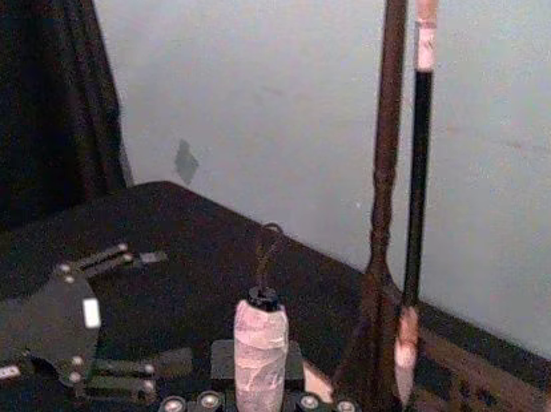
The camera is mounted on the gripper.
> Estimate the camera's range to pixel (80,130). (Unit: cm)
86.4
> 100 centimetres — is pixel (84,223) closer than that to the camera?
Yes
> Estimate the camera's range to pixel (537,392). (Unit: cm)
28.0
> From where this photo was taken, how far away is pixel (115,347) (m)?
0.498
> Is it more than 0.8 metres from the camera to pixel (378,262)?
No
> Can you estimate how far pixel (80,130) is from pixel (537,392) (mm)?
778
